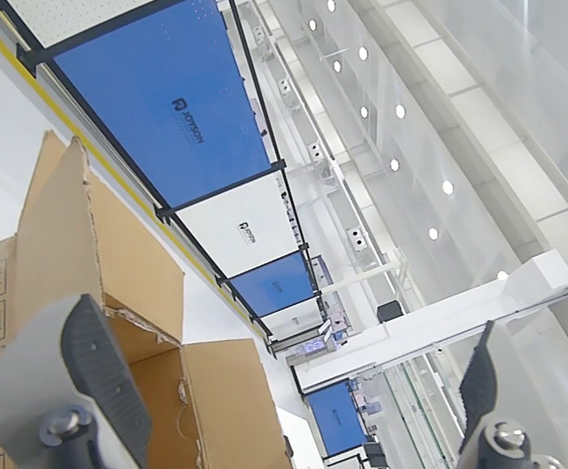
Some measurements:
Give the depth of the spot at x=122, y=167 relative to the camera. 3.00 m
Give the depth of the spot at x=183, y=66 relative to the camera. 2.58 m
Checking: how far is the spot at x=109, y=172 from my camera right now? 2.77 m
